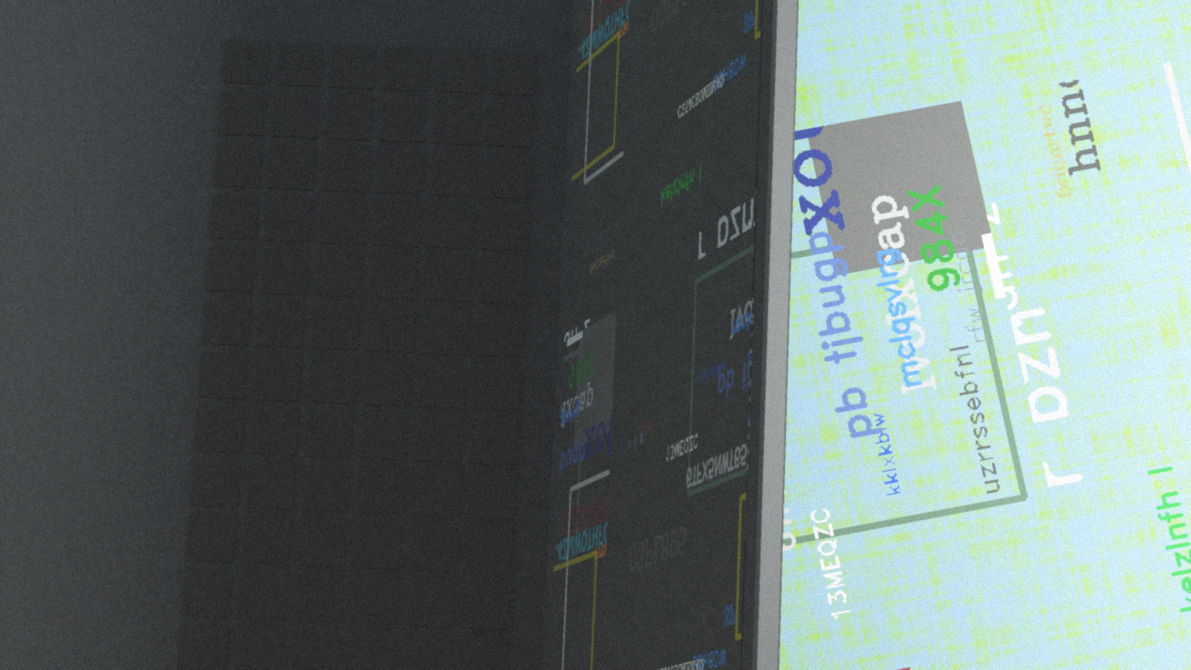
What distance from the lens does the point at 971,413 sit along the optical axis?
1021 millimetres

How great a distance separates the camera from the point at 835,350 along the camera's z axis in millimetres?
1026

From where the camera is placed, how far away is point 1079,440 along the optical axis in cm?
101.9

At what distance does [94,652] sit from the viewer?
0.991 meters

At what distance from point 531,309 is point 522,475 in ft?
0.194

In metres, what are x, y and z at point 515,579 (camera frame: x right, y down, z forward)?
(-0.027, 0.084, 0.996)

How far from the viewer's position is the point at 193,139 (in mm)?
1030

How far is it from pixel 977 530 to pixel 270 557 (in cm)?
24.5

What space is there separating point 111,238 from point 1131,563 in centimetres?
37.3

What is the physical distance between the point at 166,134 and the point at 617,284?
0.184 m

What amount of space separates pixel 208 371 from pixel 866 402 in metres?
0.230

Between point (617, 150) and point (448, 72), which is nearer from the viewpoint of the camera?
point (617, 150)

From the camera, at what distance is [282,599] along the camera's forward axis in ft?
3.260

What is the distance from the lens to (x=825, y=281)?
3.384 feet

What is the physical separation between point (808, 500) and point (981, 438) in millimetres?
65

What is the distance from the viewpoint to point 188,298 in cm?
101.8

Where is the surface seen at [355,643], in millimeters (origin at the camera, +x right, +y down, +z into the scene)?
(-82, 105, 991)

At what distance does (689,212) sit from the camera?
0.896 m

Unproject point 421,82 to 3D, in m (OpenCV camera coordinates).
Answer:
(-0.062, -0.090, 1.034)
